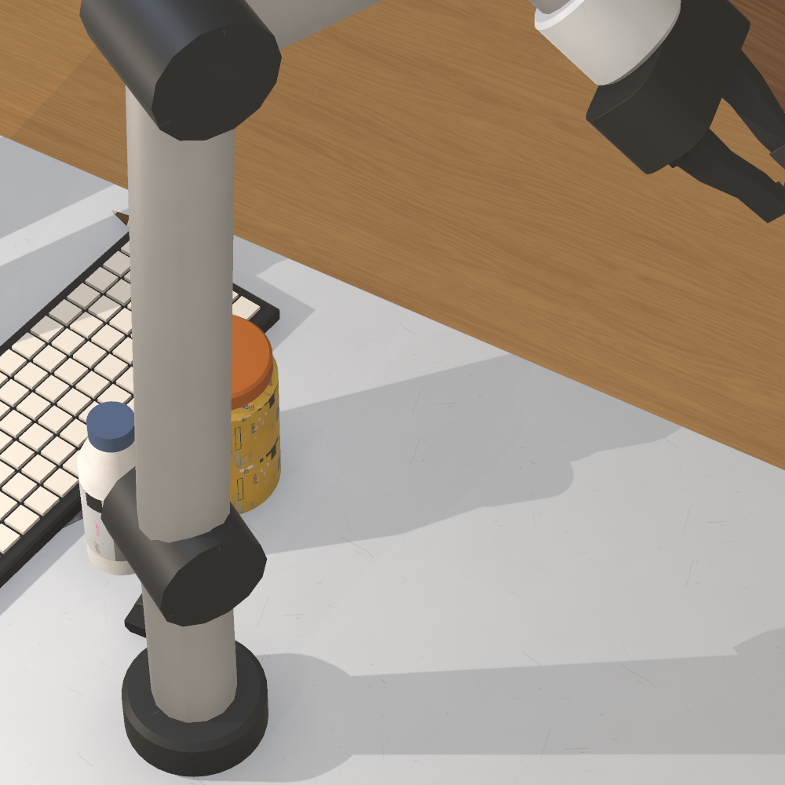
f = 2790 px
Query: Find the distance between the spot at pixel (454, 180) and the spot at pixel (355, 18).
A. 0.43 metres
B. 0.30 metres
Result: B. 0.30 metres
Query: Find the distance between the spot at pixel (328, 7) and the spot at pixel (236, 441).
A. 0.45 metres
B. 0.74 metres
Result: A. 0.45 metres
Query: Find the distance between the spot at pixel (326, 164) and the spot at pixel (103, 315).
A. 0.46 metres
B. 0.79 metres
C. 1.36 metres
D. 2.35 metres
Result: C. 1.36 metres
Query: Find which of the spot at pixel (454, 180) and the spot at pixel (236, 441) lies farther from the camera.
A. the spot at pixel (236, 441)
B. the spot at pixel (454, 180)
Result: B. the spot at pixel (454, 180)
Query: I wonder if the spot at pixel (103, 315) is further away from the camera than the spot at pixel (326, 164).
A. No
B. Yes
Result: A. No
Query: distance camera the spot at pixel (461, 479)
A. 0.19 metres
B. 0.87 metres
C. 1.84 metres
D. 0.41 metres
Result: C. 1.84 metres
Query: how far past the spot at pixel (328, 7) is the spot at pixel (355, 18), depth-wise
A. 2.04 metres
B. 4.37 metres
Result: A. 2.04 metres
